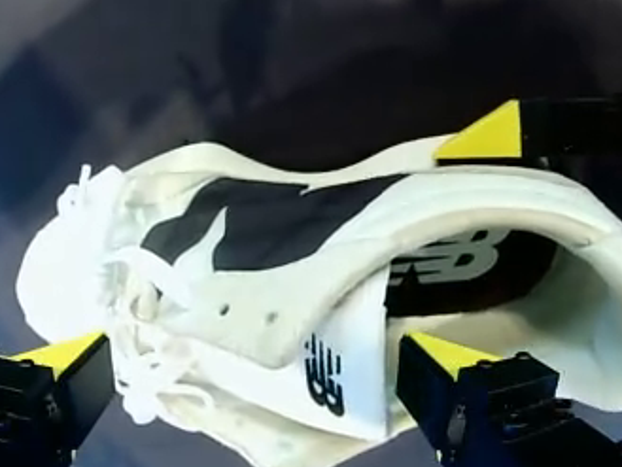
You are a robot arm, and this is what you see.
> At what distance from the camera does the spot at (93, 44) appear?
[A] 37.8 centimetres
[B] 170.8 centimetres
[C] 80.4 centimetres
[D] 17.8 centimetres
D
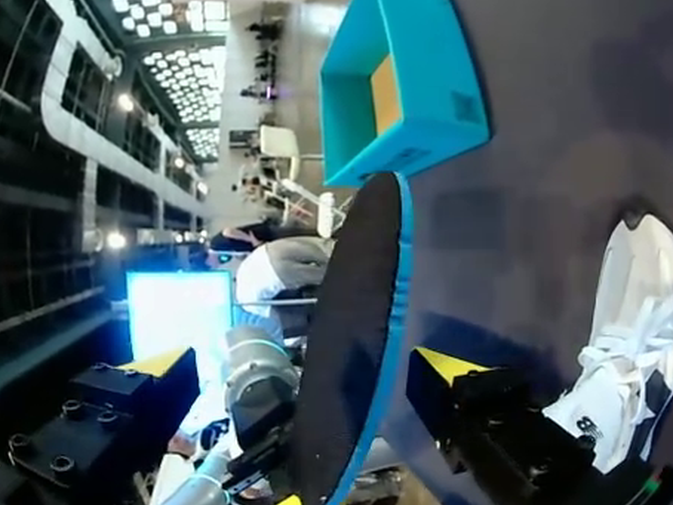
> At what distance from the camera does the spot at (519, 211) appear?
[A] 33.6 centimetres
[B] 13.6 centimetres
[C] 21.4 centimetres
A
